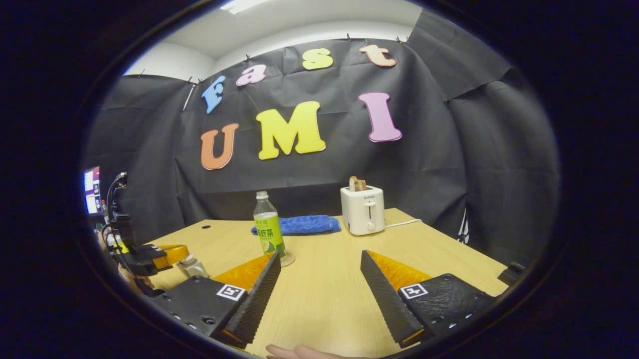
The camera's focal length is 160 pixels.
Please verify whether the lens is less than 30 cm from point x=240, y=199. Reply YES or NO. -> NO
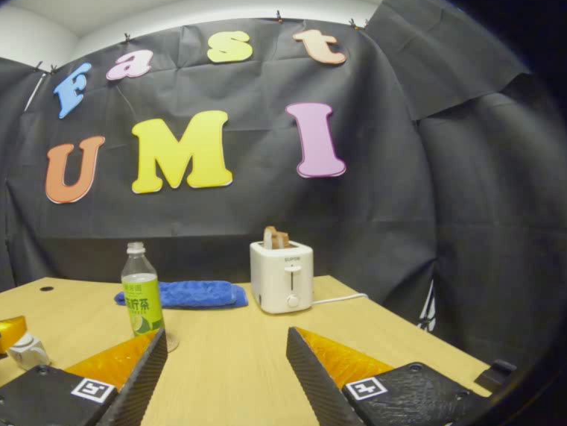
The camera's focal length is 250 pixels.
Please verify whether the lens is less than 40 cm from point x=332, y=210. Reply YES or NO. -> NO
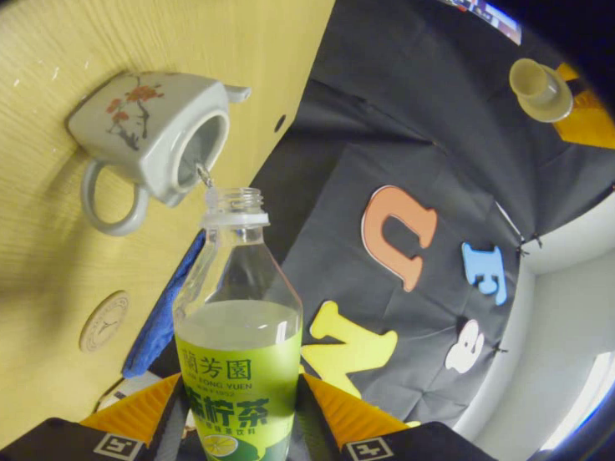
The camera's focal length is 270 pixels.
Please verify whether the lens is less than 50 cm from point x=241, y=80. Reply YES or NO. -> YES
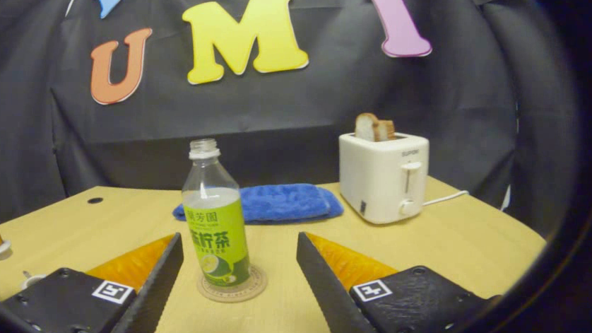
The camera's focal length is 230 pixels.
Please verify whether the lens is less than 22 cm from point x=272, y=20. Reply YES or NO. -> NO
